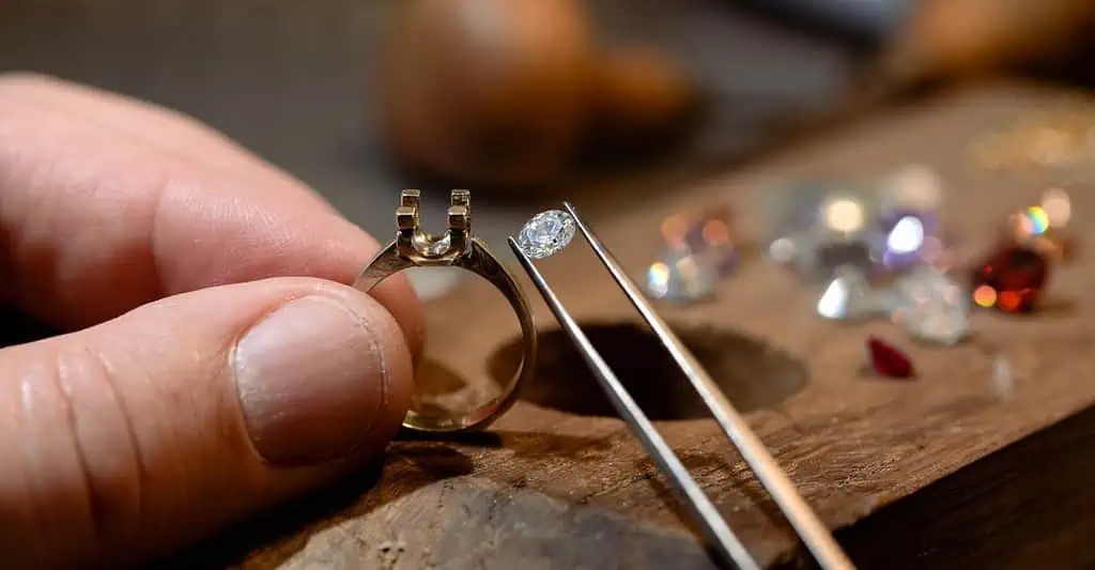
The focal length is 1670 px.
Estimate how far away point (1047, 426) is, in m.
0.20
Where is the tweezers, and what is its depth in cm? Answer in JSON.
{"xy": [713, 402], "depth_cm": 18.1}
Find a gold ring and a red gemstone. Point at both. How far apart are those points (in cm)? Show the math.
Gold ring: pixel (461, 258), depth ≈ 18.2 cm
Red gemstone: pixel (1011, 279), depth ≈ 23.7 cm
Offset across the image ≈ 7.5 cm
Depth offset = 23.7 - 18.2 = 5.5 cm
Distance = √(offset across the image² + depth offset²) = √(7.5² + 5.5²) = 9.3 cm
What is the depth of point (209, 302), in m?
0.17
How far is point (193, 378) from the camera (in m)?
0.17
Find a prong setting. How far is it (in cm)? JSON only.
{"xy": [430, 243], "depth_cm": 18.1}
